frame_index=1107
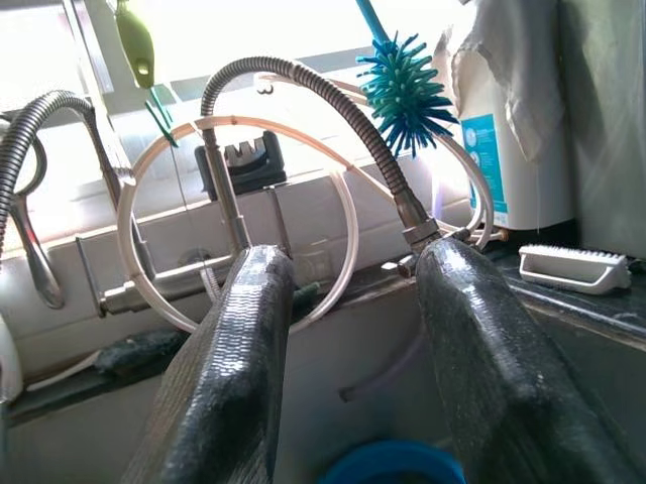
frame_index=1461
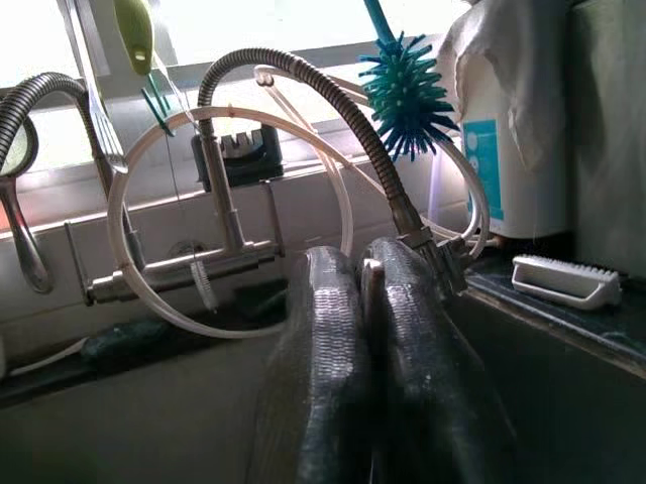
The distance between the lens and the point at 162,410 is 0.388 m.
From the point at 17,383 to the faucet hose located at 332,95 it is 0.377 m.
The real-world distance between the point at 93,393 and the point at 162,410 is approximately 0.064 m.
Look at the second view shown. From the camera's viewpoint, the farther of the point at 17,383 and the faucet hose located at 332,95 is the point at 17,383.
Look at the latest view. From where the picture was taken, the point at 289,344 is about 0.064 m away.
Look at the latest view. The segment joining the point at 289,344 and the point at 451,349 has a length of 0.025 m.
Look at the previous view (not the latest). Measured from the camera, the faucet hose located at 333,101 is 0.290 m away.
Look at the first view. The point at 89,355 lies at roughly 0.406 m from the camera.
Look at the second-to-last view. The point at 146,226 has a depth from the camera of 0.415 m.
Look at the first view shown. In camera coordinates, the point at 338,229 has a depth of 0.457 m.
